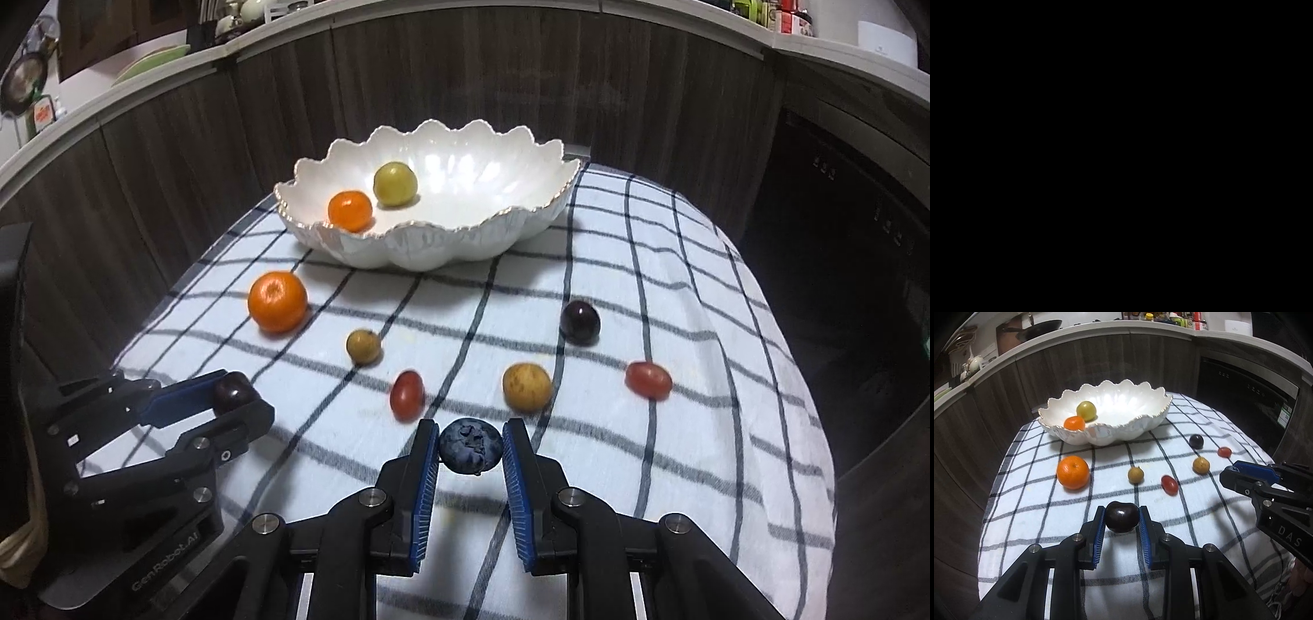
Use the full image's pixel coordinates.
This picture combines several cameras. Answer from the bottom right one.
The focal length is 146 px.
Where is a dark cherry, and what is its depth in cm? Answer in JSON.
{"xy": [1121, 517], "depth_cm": 10.5}
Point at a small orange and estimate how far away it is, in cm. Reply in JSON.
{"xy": [1074, 423], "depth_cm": 26.0}
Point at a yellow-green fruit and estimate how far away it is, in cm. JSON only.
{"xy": [1086, 411], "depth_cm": 29.4}
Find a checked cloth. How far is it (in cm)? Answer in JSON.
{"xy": [1033, 501], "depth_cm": 18.5}
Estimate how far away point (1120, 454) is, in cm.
24.2
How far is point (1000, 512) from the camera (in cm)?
17.0
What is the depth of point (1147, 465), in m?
0.220
